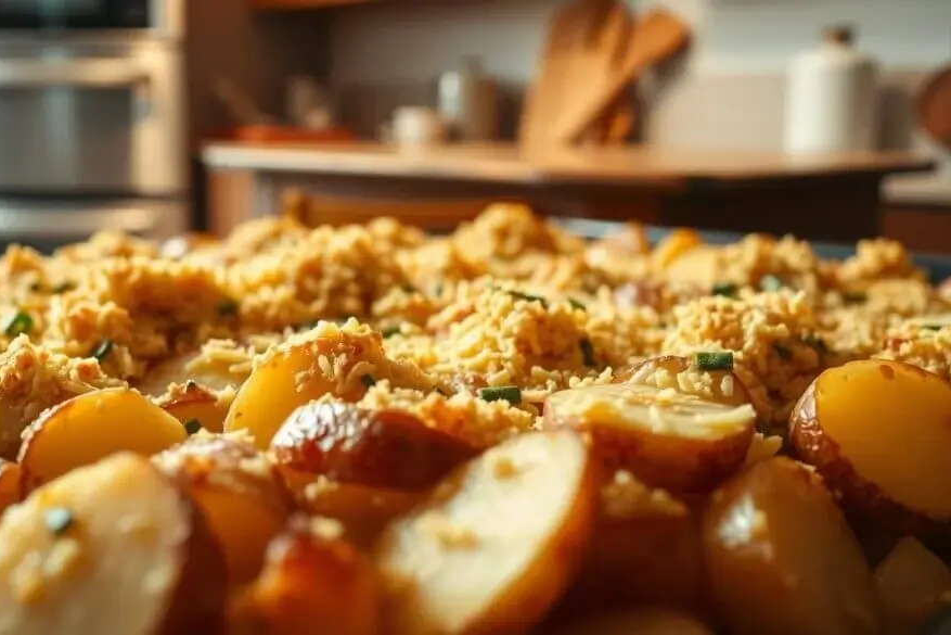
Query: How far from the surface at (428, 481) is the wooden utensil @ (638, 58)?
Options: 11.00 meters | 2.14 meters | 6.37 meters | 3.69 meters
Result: 2.14 meters
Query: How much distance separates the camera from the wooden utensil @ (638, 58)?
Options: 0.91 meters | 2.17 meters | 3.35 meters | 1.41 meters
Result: 3.35 meters
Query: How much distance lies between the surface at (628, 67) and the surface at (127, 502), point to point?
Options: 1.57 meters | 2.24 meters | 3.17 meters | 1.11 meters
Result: 2.24 meters
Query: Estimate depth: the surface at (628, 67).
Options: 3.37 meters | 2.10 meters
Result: 3.37 meters
